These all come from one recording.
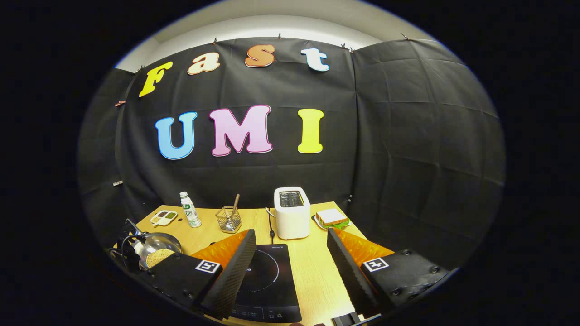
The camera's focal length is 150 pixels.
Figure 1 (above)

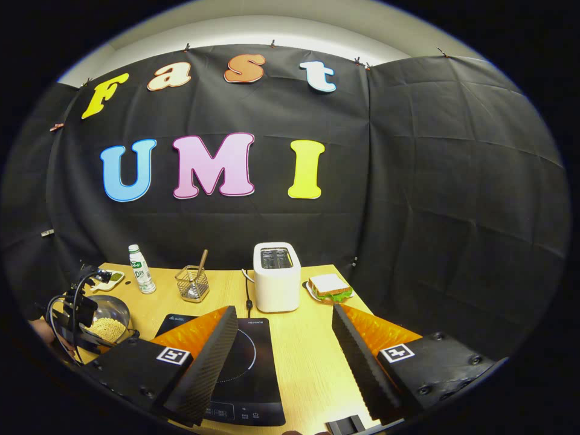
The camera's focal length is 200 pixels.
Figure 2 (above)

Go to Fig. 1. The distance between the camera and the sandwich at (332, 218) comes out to 566 mm.
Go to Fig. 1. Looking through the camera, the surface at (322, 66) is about 825 mm away.
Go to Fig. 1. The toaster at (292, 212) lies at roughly 479 mm from the camera.
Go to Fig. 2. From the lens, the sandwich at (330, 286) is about 571 mm away.
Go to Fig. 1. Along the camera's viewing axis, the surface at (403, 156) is 698 mm out.
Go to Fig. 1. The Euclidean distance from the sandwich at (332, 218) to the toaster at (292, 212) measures 209 mm.
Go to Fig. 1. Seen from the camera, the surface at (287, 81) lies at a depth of 824 mm.
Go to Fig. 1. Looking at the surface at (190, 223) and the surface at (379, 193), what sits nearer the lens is the surface at (190, 223).
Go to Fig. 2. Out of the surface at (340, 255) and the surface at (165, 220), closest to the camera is the surface at (165, 220).
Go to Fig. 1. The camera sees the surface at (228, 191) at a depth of 906 mm.
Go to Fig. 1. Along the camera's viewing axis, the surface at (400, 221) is 699 mm out.
